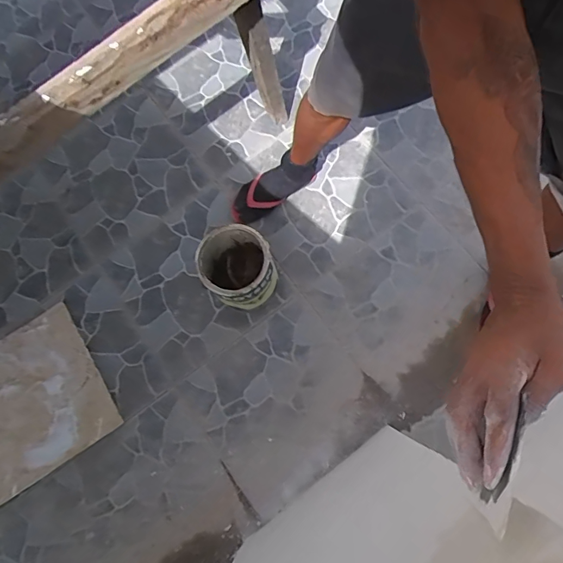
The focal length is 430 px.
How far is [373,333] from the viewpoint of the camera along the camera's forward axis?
100.7cm

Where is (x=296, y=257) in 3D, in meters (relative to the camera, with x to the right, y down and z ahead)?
(0.039, -0.059, 1.066)

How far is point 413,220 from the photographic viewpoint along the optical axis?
1.052 m

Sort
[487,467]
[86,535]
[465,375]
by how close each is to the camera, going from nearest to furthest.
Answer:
[487,467]
[465,375]
[86,535]

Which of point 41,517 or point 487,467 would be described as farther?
point 41,517

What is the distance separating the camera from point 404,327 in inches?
39.41

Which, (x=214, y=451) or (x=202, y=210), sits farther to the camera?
(x=202, y=210)

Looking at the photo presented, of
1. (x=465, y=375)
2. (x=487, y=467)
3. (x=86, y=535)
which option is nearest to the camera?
(x=487, y=467)

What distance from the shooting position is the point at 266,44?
0.968 meters

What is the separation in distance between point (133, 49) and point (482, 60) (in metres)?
0.612

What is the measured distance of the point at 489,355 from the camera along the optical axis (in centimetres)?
32.4

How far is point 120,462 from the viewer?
0.986m

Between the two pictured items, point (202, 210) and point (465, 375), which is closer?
point (465, 375)

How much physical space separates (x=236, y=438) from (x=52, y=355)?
488 mm

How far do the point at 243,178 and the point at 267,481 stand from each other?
0.753m

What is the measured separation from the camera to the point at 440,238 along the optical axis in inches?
40.33

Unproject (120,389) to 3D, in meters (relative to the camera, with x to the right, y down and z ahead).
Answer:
(-0.387, 0.259, 1.025)

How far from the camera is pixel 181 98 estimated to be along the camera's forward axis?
1254mm

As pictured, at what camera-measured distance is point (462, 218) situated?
1.019 meters

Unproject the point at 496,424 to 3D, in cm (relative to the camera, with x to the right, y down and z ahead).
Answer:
(14.8, 9.8, 29.3)

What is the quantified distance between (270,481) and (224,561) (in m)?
0.189

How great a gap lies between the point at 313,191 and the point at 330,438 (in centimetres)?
61.6

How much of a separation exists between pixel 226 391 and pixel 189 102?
0.823 meters
